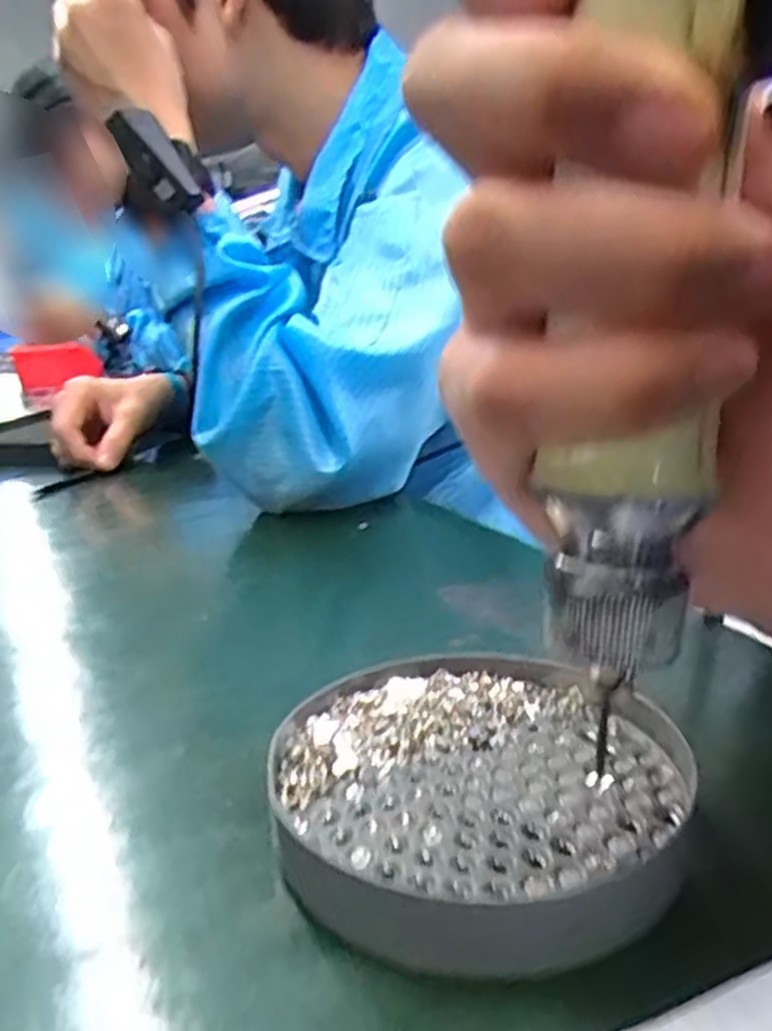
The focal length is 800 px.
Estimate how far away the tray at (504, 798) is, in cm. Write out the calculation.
Opposite edges: (268, 806), (695, 806)
Real size ≈ 12.1 cm
Size in the image = 695 - 268 = 427 px
Distance from the camera = focal length * real size / size in the image = 800 * 12.1 / 427 = 22.7 cm
